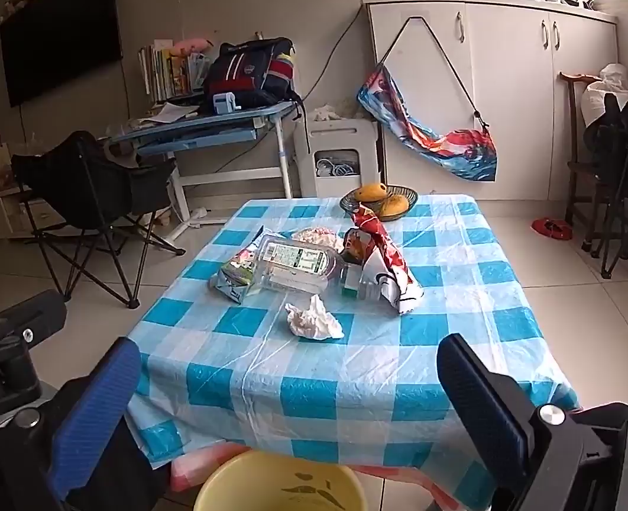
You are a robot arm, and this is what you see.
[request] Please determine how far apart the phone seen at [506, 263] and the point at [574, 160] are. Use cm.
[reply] Not in this picture
